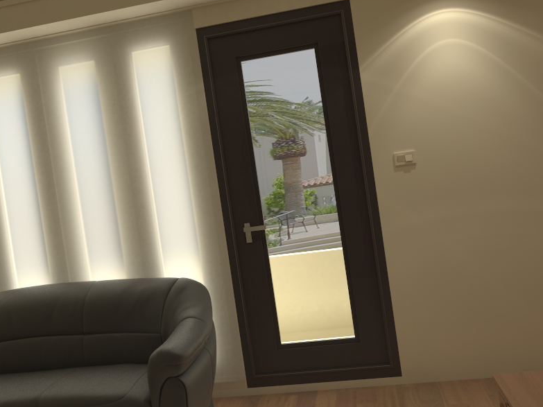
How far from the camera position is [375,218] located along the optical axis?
12.9ft

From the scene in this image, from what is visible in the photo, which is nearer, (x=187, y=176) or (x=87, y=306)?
(x=87, y=306)

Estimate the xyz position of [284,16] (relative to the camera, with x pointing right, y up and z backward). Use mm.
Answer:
(84, 1203, -3932)

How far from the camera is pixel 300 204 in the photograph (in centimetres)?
406

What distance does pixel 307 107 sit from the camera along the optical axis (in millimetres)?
4010

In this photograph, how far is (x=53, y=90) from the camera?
416cm

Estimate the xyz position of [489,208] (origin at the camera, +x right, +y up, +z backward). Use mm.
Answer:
(1332, -29, -3846)

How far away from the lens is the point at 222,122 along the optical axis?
4.06 meters

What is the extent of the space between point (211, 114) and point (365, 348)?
5.99ft

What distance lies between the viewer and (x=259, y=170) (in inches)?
161

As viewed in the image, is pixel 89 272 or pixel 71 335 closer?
pixel 71 335

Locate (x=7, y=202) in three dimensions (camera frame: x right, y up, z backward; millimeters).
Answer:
(-1865, 9, -4266)

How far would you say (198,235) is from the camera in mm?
4091

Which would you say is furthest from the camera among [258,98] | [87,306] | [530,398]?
[258,98]

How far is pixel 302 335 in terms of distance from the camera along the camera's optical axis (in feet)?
13.5

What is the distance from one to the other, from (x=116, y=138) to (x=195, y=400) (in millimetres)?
1846

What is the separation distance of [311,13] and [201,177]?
1.27m

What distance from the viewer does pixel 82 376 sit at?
3.44 m

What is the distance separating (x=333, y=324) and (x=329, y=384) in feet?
1.26

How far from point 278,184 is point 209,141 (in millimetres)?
541

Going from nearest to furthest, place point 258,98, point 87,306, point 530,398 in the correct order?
point 530,398 < point 87,306 < point 258,98

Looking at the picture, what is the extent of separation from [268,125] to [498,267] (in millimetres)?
1687

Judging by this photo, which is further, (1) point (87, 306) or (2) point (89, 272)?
(2) point (89, 272)
